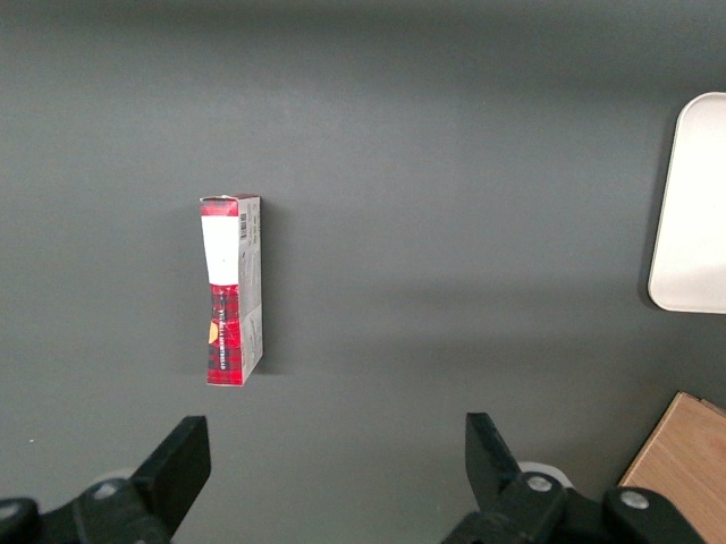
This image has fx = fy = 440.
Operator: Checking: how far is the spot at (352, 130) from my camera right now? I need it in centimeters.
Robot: 51.3
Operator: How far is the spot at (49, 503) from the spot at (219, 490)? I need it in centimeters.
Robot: 24.5
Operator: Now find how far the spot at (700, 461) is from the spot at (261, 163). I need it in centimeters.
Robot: 63.1
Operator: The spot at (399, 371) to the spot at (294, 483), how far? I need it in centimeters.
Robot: 21.7
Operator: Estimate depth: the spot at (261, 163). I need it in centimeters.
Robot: 51.8
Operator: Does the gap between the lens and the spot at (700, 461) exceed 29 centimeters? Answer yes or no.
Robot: yes
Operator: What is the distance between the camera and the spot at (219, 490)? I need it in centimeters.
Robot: 61.1
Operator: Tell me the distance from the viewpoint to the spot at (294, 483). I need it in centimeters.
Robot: 60.2
